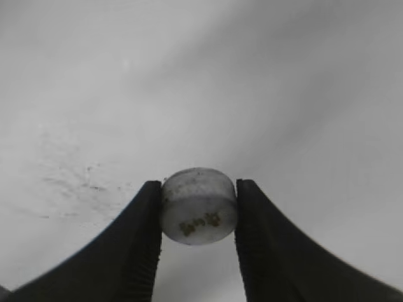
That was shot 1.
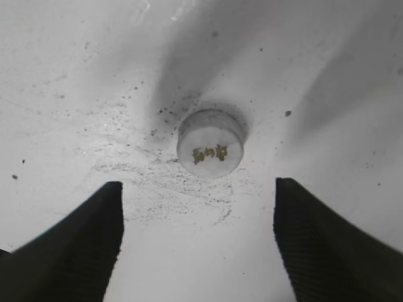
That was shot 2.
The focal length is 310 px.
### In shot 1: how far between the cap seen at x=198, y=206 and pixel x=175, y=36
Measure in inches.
approximately 6.2 inches

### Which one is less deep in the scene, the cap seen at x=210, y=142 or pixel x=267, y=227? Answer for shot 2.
the cap seen at x=210, y=142

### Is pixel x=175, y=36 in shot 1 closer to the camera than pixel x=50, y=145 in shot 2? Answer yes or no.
no

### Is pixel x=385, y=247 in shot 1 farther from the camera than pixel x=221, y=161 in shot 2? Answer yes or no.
yes

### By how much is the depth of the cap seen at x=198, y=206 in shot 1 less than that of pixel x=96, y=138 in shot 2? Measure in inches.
1.4 inches

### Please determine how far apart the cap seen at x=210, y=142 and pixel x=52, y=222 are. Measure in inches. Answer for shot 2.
approximately 4.4 inches

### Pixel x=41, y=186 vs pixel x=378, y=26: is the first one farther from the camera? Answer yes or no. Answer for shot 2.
yes

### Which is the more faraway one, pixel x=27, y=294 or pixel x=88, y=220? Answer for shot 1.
pixel x=88, y=220

